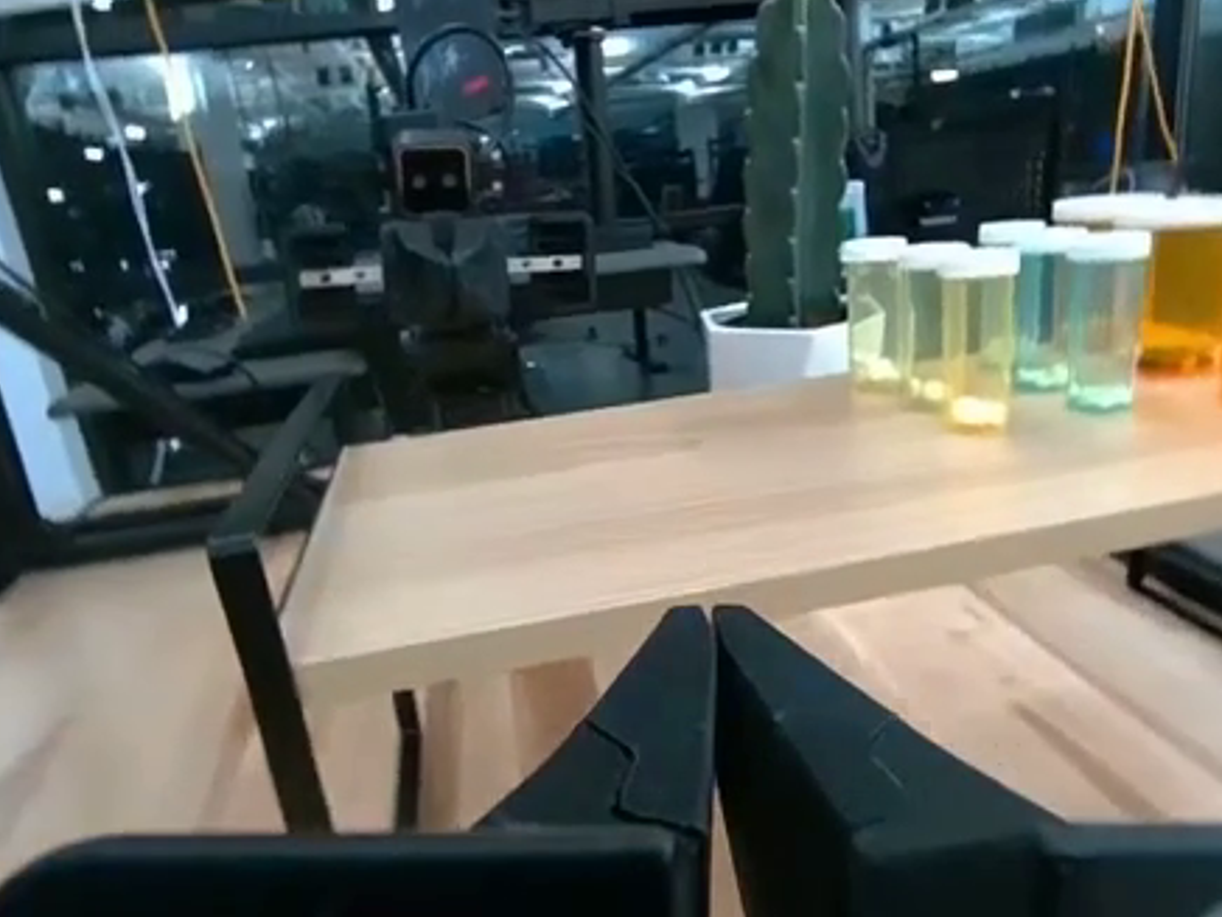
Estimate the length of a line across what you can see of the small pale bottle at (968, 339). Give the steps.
Real size ≈ 2.3 cm
Endpoints: (943, 339), (1013, 339)
Size in pixels = 1013 - 943 = 70 px
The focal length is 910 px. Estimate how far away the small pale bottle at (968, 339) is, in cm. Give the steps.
Distance = focal length · real size / size in pixels = 910 · 2.3 / 70 = 29.9 cm
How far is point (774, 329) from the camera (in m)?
0.613
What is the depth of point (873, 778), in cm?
6.4
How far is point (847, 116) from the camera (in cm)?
58.4
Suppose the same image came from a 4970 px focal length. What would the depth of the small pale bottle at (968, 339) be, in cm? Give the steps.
Distance = focal length · real size / size in pixels = 4970 · 2.3 / 70 = 163.3 cm
